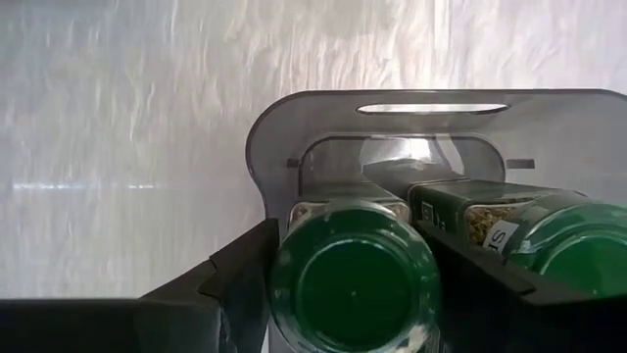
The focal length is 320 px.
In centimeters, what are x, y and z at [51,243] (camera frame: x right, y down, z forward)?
(-17.8, 4.4, 21.1)

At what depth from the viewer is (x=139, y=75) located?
0.202 metres

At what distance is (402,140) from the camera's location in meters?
0.187

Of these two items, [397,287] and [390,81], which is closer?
[397,287]

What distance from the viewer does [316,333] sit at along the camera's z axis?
79 millimetres

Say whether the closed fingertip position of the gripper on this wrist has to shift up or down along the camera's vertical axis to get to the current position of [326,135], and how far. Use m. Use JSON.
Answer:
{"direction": "up", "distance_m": 0.044}

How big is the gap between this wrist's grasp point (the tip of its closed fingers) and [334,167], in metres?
0.087

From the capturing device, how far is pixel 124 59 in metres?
0.202

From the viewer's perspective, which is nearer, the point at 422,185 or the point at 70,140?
the point at 422,185

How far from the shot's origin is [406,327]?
0.077 metres

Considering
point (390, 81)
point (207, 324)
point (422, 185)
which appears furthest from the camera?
point (390, 81)

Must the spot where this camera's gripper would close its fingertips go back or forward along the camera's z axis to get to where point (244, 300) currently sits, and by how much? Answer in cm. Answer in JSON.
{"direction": "back", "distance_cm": 3.8}

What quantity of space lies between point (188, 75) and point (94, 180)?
0.308 feet

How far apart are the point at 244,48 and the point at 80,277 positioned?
18.8cm

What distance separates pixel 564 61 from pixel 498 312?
0.192 meters

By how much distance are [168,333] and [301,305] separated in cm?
4.0

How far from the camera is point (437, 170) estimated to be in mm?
187

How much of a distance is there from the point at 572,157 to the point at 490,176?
4.0cm

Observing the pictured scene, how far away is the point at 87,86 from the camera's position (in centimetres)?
20.5

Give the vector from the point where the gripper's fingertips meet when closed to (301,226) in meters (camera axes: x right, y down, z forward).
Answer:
(-0.014, -0.006, -0.027)

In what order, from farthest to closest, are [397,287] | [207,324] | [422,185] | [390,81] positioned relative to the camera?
1. [390,81]
2. [422,185]
3. [397,287]
4. [207,324]

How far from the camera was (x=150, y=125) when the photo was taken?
0.203 meters

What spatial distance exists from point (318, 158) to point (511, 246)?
12.4 cm

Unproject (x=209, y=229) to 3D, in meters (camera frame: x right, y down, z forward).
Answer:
(-0.068, 0.033, 0.204)

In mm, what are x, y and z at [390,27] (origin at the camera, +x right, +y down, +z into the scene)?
(46, -92, 192)

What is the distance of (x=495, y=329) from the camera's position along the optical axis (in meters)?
0.063

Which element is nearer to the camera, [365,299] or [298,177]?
[365,299]
